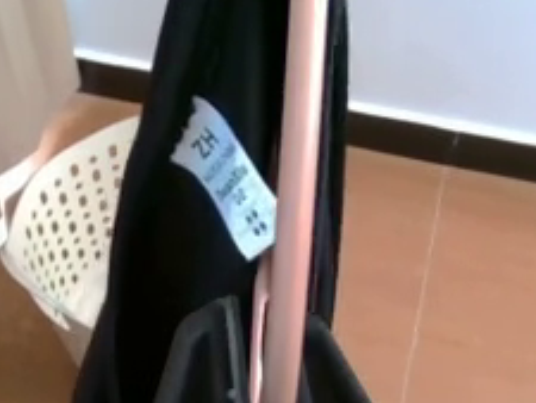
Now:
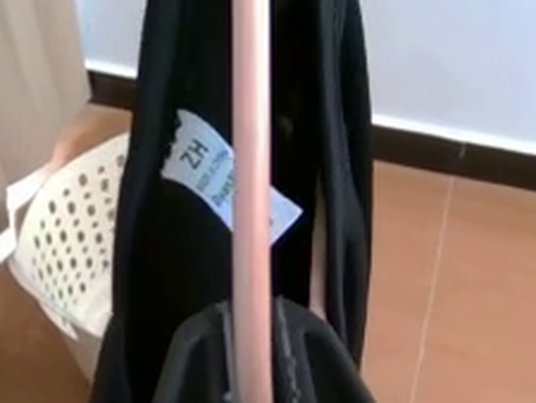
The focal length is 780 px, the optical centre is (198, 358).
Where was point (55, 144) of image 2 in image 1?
[43, 133]
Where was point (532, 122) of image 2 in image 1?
[524, 112]
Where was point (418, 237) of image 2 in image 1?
[410, 227]
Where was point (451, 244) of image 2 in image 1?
[443, 234]
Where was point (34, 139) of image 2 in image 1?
[21, 129]
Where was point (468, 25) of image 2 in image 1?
[460, 13]
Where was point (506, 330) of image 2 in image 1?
[498, 320]
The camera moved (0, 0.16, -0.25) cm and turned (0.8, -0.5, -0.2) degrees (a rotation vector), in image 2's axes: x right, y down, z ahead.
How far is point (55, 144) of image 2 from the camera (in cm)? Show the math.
Match in image 1: (43, 133)
Lens distortion: small
With the camera's turn undone = (43, 133) rotated by (-0.8, 0.5, 0.2) degrees = (51, 145)
Disparity in x = 51 - 55 = -4 px, too small to triangulate
Depth ≈ 159.2 cm
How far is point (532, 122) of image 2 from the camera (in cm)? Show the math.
Match in image 1: (524, 112)
Lens distortion: small
With the camera's turn undone = (524, 112) rotated by (-0.8, 0.5, 0.2) degrees = (531, 124)
Disparity in y = 124 - 122 = 2 px, too small to triangulate
Depth ≈ 138.5 cm
